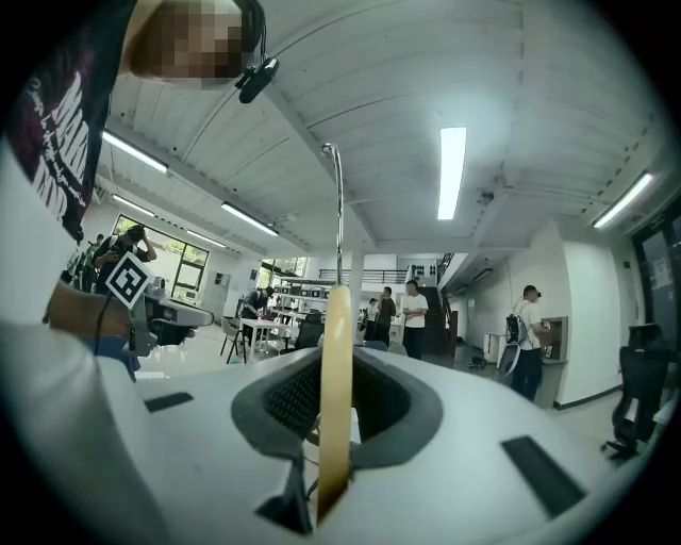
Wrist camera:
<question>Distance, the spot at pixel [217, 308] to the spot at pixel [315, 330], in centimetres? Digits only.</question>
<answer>443.6</answer>
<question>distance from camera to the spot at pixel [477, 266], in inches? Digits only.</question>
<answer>145.4</answer>
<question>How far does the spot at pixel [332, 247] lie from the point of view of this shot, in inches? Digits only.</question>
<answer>159.4</answer>
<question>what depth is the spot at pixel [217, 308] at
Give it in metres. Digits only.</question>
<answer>4.832</answer>
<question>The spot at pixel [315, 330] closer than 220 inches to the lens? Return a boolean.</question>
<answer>True</answer>
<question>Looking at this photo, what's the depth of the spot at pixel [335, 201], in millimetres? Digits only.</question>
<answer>2391</answer>
